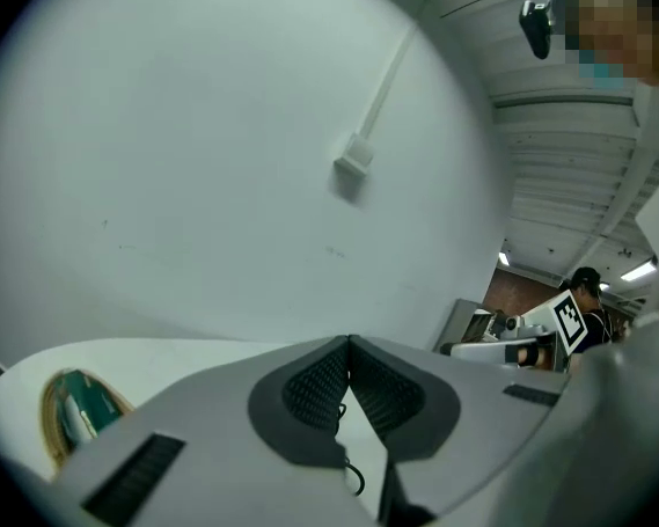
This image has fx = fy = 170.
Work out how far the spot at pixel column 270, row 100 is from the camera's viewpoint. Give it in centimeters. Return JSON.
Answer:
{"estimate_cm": 31}
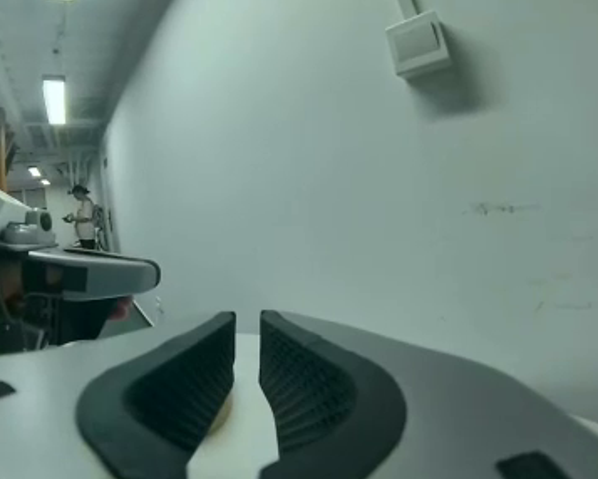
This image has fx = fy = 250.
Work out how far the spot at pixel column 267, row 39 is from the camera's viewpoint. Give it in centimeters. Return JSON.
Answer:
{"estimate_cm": 55}
